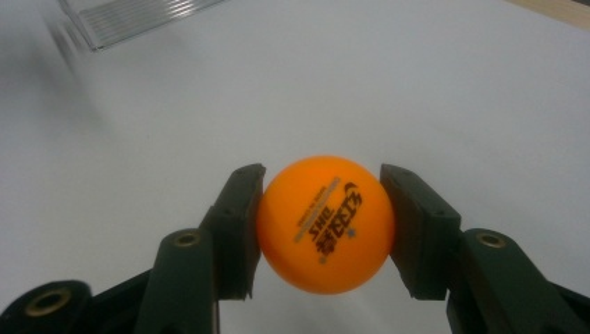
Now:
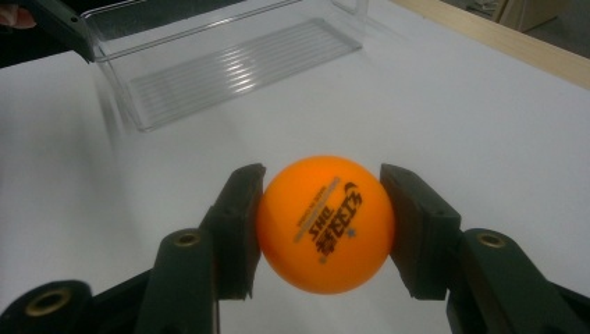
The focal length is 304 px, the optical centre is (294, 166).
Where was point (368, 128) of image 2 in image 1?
[296, 32]
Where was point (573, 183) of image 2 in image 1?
[455, 55]
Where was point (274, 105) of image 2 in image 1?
[215, 21]
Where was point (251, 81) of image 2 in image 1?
[193, 5]
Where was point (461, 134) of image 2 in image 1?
[373, 30]
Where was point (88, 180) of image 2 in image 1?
[48, 89]
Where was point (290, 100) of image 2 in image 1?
[229, 17]
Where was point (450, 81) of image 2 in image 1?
out of view
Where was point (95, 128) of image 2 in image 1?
[48, 51]
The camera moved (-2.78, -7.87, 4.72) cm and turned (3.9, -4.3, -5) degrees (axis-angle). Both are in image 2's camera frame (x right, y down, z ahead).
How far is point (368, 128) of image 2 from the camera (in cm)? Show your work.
Same point in image 1: (296, 32)
Lens distortion: small
Without the rotation = (296, 32) rotated by (-3.9, 4.3, 5) degrees = (329, 57)
Shift in y = 57 - 128 = -71 px
Pixels from centre = 57 - 166 = -109 px
Depth = (focal length * move down - pixels from centre * move ahead) / shift = (304 * (-7.87) - (-109) * 4.72) / (-71) = (-2392.48 - (-514.48)) / (-71) = -1878 / (-71) = 26.5 cm
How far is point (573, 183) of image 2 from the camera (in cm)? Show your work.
Same point in image 1: (455, 55)
Lens distortion: small
Without the rotation = (455, 55) rotated by (-3.9, 4.3, 5) degrees = (490, 89)
Shift in y = 89 - 183 = -94 px
Pixels from centre = 89 - 166 = -77 px
Depth = (focal length * move down - pixels from centre * move ahead) / shift = (304 * (-7.87) - (-77) * 4.72) / (-94) = (-2392.48 - (-363.44)) / (-94) = -2029.04 / (-94) = 21.6 cm
